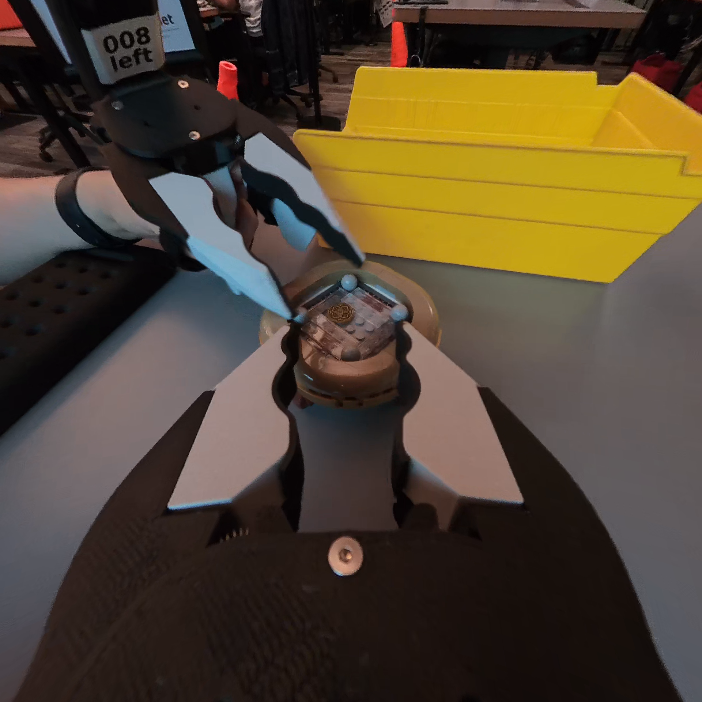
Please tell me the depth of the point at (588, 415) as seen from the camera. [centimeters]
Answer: About 18.2 centimeters.
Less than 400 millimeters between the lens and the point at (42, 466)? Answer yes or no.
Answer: Yes
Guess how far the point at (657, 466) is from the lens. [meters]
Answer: It's roughly 0.163 meters from the lens.
